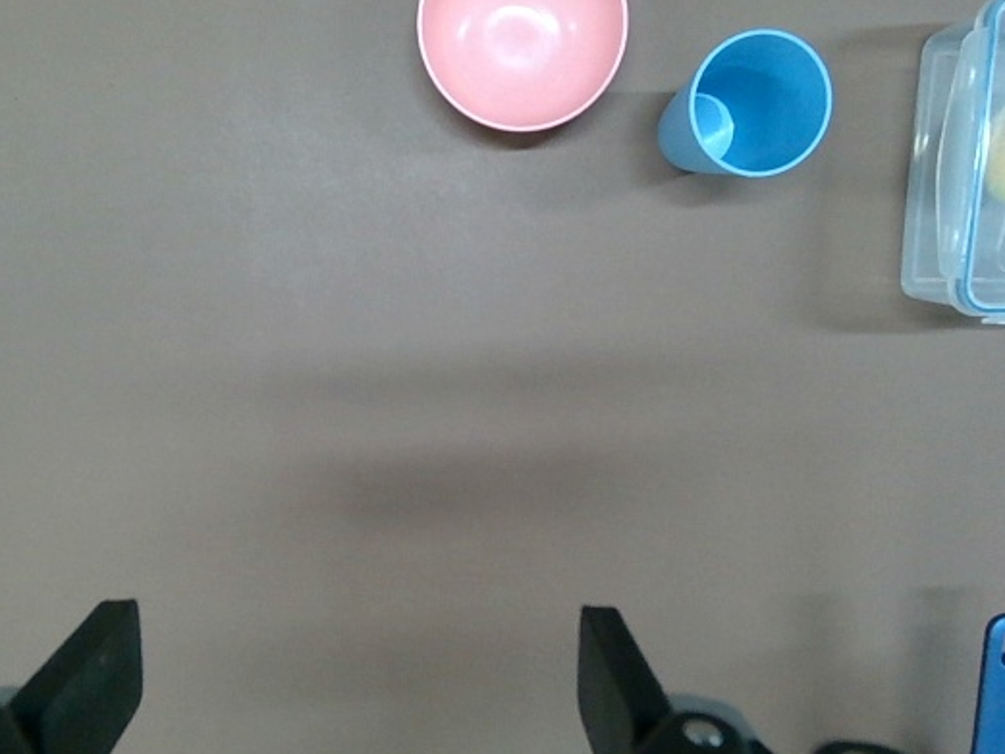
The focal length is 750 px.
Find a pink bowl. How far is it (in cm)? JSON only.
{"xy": [523, 24], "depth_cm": 51.3}
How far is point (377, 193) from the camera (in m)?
0.543
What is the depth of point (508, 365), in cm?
55.8
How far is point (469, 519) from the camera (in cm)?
57.3
